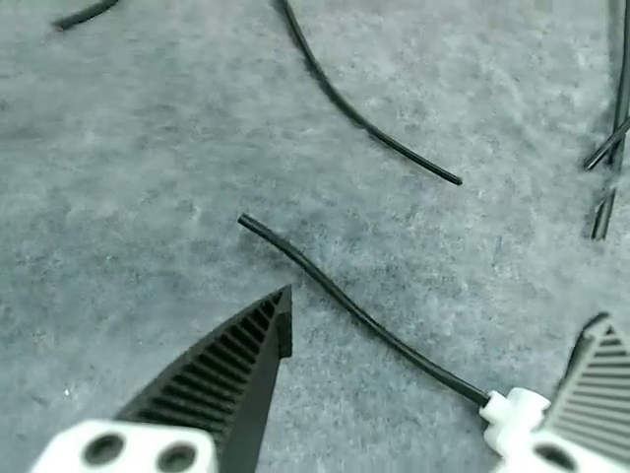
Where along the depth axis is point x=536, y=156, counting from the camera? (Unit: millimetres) 208 mm
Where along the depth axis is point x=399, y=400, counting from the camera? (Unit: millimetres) 189 mm
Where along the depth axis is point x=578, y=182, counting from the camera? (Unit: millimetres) 206 mm
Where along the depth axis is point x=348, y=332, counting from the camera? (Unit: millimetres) 194 mm
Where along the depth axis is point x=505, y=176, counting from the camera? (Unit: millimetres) 206 mm
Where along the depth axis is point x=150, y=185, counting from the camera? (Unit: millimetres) 204 mm
